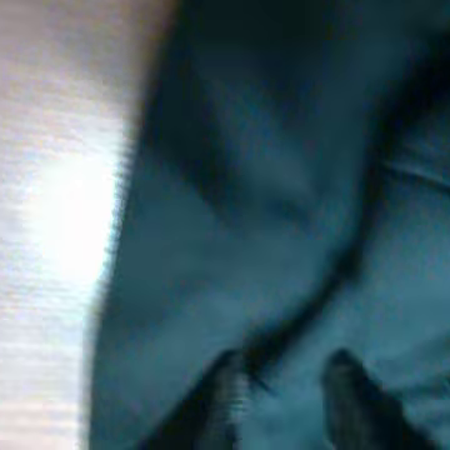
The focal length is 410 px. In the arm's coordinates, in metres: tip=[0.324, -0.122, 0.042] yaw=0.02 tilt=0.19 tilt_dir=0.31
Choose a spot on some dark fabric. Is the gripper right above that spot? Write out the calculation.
Dark fabric: at (405, 198)
Spot straight below the gripper: (257, 268)
Gap right in the image ≈ 0.050 m
Gap up in the image ≈ 0.024 m
Image right, in the arm's axes = (cos(yaw), sin(yaw)) = (cos(0.02), sin(0.02)) = (1.000, 0.020)
Image up, in the arm's axes = (-sin(yaw), cos(yaw)) = (-0.020, 1.000)
Move = gap right × image right + gap up × image up = 0.050 × (1.000, 0.020) + 0.024 × (-0.020, 1.000) = (0.050, 0.025) m
New position = tip + move = (0.324, -0.122) + (0.050, 0.025) = (0.374, -0.097) m
Length of the move = √(0.050² + 0.025²) = 0.056 m
Lined up (within 0.02 m)? 0.056 ≥ 0.02, so no
